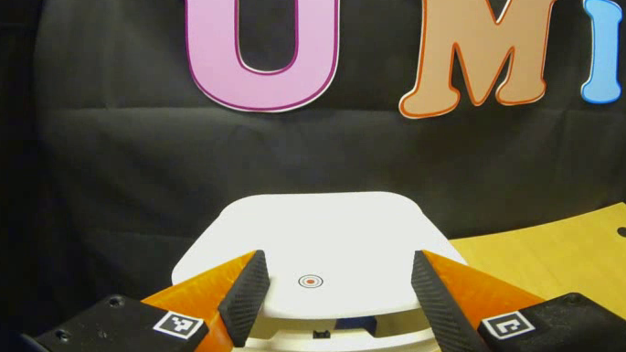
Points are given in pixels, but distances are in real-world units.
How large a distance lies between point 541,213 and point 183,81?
0.839 meters

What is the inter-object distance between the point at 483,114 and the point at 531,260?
36.7 centimetres

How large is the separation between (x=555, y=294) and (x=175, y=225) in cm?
77.9

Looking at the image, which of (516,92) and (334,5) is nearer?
(334,5)

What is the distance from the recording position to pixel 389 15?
14.05 inches

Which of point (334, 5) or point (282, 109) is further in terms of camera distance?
point (282, 109)

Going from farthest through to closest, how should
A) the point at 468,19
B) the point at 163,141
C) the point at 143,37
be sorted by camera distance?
the point at 163,141, the point at 143,37, the point at 468,19

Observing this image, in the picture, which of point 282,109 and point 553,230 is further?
point 553,230

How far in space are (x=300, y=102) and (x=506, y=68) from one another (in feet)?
1.201

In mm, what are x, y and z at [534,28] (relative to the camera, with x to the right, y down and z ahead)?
(390, -274, 333)

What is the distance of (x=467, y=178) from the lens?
1.656ft

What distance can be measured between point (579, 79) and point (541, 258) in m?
0.441

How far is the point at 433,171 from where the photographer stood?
0.498 meters

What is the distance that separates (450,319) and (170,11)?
0.553 m

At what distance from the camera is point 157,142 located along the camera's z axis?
0.489 m

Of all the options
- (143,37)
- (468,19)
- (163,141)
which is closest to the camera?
(468,19)

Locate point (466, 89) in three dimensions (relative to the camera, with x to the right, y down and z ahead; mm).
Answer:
(253, -155, 407)

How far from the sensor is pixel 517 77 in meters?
0.390

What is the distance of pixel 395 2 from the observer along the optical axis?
0.345 meters

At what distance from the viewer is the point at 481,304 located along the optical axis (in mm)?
86

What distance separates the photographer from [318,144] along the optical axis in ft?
1.566

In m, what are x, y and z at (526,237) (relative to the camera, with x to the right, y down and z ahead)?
(0.474, 0.190, 0.521)

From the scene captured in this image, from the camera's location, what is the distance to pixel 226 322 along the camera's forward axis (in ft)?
0.311
